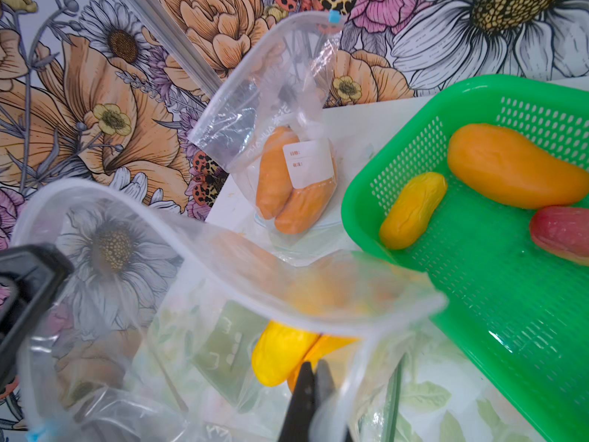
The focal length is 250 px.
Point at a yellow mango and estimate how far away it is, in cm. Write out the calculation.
Pixel: (405, 223)
Edges: (395, 201), (429, 220)
Size in pixels = sqrt((429 - 395)^2 + (220 - 201)^2) = 39 px
Physical size ≈ 5.2 cm
Depth = focal length * physical size / size in pixels = 250 * 5.2 / 39 = 33.3 cm
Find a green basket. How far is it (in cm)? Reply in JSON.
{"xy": [567, 332], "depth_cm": 25.8}
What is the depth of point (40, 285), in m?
0.100
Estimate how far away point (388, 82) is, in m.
0.491
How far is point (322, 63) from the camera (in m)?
0.353
